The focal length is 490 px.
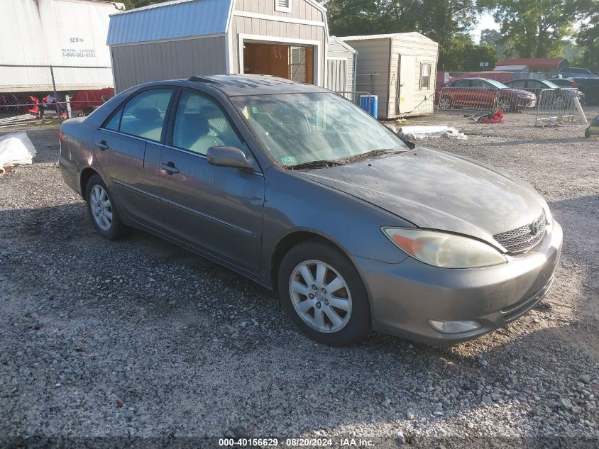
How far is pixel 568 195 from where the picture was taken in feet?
23.4

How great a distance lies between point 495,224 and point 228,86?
2.39 metres

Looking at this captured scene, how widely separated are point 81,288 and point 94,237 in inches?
54.2

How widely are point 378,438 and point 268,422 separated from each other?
22.7 inches

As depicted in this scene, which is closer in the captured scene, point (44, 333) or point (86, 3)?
point (44, 333)

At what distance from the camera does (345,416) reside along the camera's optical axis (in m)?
2.62

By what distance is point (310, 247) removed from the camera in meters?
3.11

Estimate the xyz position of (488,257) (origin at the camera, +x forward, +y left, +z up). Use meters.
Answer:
(2.80, -1.09, -0.19)

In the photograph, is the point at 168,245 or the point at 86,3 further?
the point at 86,3

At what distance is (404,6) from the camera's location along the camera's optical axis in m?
39.9

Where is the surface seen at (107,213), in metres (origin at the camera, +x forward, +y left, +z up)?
(5.08, 2.01, 0.12)

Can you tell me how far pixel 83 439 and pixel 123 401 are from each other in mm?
307

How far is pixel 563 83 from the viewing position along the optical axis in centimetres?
2718

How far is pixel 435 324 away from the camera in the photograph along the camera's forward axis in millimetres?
2767

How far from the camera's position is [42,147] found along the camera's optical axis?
11.5 m

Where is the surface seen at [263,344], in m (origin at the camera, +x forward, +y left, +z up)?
(3.29, 0.24, -0.81)

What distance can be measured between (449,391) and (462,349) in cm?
48

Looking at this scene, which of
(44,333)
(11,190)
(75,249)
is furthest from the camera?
(11,190)

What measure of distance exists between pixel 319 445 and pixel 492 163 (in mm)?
8642

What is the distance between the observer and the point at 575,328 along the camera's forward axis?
353cm

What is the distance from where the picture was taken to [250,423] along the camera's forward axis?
101 inches

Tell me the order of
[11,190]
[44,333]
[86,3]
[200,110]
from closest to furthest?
[44,333]
[200,110]
[11,190]
[86,3]

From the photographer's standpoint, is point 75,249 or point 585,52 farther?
point 585,52
